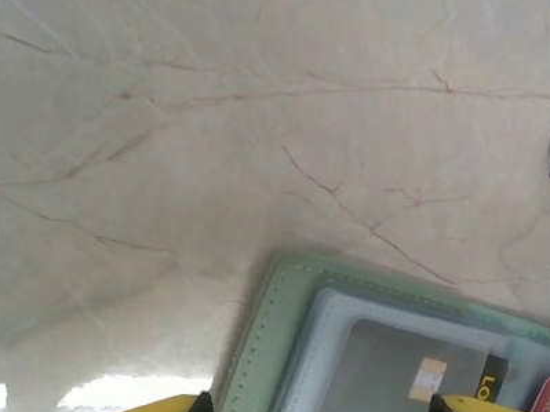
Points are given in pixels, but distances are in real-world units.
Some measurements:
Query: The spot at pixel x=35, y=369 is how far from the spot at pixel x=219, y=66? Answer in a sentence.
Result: The vector from the spot at pixel x=219, y=66 to the spot at pixel x=35, y=369 has a length of 72 mm.
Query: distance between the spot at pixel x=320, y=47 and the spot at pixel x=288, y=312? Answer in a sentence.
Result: Measured in 3D, the distance from the spot at pixel x=320, y=47 to the spot at pixel x=288, y=312 is 61 mm.
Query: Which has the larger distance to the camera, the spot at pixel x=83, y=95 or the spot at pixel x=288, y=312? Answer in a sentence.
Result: Comparing the spot at pixel x=83, y=95 with the spot at pixel x=288, y=312, the object at greater depth is the spot at pixel x=288, y=312.
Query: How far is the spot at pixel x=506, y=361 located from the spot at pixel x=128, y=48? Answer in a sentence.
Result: The vector from the spot at pixel x=506, y=361 to the spot at pixel x=128, y=48 has a length of 123 mm.
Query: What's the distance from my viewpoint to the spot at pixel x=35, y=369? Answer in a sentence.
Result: The camera sees the spot at pixel x=35, y=369 at a depth of 112 mm.
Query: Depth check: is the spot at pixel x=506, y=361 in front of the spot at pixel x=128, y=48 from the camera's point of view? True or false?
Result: False.
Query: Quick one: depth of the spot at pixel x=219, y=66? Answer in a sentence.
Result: From the look of it, the spot at pixel x=219, y=66 is 114 mm from the camera.
